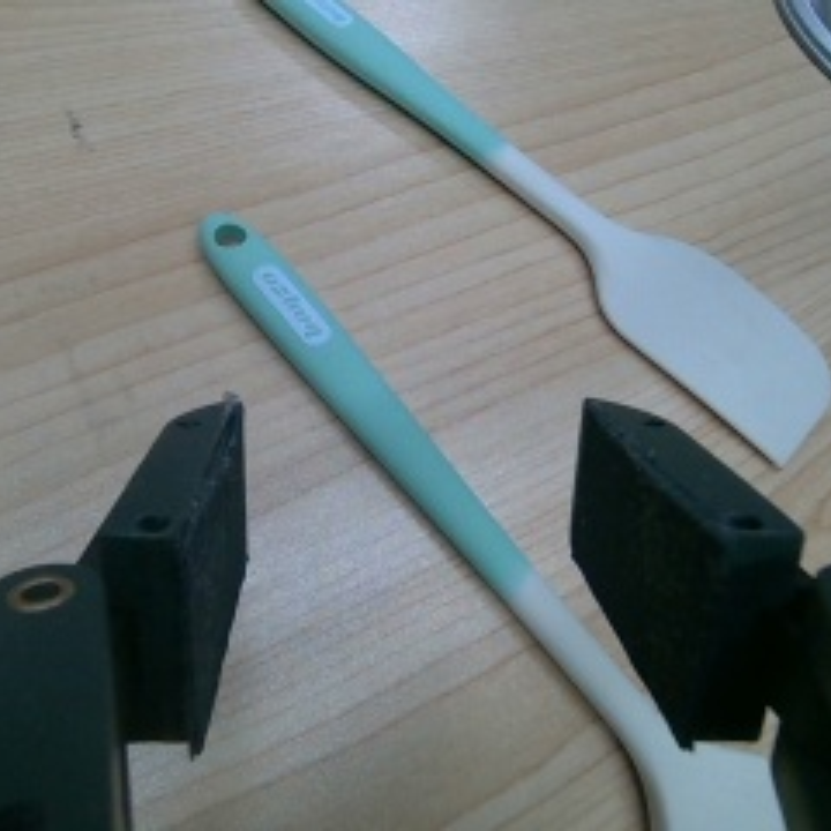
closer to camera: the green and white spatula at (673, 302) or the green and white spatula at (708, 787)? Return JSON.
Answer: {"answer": "green and white spatula at (708, 787)"}
